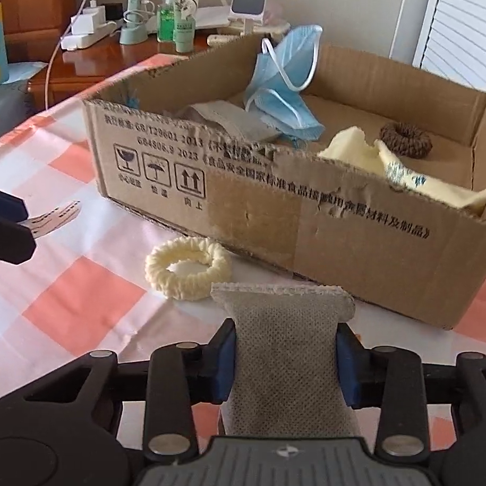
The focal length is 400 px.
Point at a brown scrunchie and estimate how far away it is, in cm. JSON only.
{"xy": [405, 139], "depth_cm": 31.6}
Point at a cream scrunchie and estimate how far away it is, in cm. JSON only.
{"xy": [187, 270], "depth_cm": 21.8}
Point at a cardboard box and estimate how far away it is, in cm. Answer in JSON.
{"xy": [300, 204], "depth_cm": 19.1}
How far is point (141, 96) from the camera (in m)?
0.26
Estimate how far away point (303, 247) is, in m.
0.21
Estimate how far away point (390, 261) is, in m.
0.19
